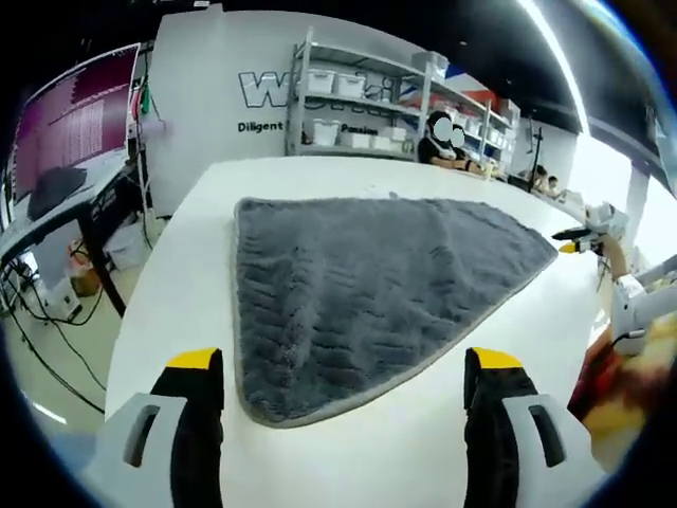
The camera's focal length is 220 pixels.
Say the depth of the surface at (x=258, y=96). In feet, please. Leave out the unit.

6.5

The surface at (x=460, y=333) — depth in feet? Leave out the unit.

0.6

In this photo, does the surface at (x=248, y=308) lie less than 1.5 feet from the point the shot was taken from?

yep

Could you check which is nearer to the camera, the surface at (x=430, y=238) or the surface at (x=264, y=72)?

surface at (x=430, y=238)

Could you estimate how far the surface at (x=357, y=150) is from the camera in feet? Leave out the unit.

7.4

